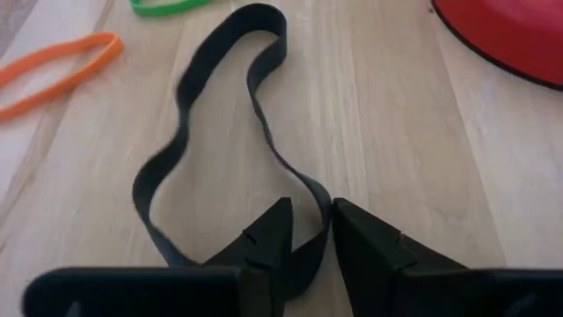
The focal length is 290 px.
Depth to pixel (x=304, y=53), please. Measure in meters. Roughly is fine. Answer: 0.14 meters
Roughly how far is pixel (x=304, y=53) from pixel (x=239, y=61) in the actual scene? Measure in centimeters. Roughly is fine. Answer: 3 centimeters
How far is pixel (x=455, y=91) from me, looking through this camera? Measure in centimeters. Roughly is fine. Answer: 13 centimeters
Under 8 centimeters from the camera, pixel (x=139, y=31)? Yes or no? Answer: no
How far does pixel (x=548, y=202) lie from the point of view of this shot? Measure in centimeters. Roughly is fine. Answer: 11 centimeters
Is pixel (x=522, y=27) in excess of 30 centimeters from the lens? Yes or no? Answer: no
